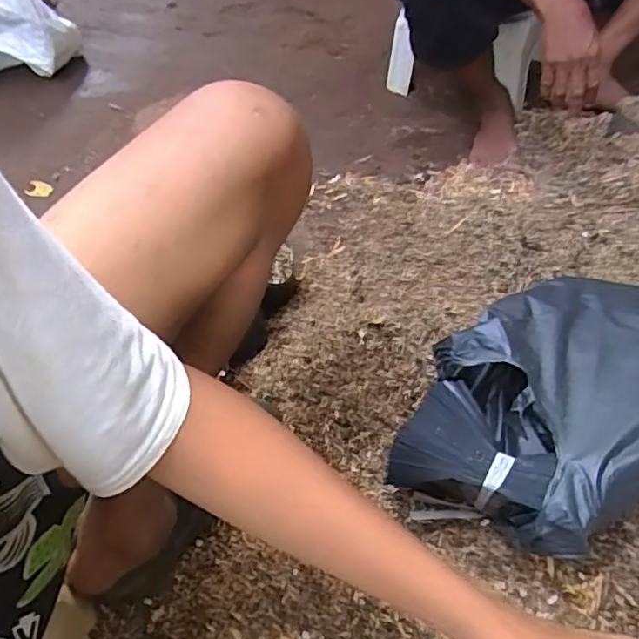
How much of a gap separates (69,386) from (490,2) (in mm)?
859

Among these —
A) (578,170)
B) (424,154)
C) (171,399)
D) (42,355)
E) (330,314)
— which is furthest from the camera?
(424,154)

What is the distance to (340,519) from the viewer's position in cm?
33.0

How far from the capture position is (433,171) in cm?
113.4

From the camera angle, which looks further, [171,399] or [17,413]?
[171,399]

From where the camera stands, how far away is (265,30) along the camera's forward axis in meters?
1.668

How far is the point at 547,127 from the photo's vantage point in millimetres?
1175

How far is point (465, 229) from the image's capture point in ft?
2.372

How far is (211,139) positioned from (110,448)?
0.208 meters

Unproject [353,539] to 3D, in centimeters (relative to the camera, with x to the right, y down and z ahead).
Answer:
(2.0, 12.2, 32.6)

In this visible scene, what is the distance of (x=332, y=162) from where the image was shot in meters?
1.176

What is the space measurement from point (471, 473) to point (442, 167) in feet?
2.665

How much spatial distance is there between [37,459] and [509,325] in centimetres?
36.8

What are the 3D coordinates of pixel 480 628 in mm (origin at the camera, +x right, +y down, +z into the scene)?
(87, 165, 312)

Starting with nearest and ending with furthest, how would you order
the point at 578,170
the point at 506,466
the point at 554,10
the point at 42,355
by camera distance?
the point at 42,355 → the point at 506,466 → the point at 554,10 → the point at 578,170

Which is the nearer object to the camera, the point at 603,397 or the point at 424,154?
the point at 603,397

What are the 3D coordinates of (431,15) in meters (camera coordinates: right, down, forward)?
(0.177, -0.479, 0.907)

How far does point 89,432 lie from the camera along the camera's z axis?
285 millimetres

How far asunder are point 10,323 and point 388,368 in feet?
1.477

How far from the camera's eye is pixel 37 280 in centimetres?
24.2

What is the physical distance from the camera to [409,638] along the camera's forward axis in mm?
461

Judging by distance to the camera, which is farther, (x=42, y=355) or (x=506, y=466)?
(x=506, y=466)

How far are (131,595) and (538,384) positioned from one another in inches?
17.92
